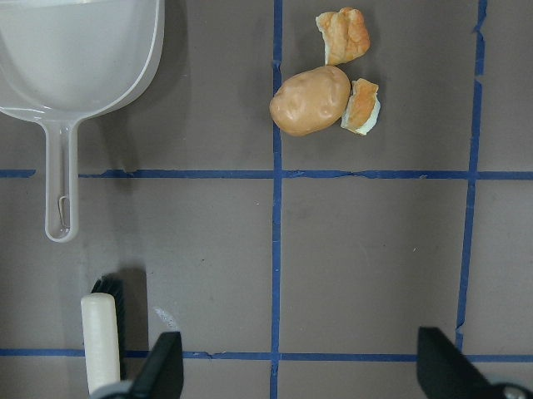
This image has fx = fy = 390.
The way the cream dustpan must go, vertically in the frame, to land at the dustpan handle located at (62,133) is down.
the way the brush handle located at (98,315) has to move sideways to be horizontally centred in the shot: right.
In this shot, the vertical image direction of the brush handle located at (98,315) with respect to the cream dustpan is down.
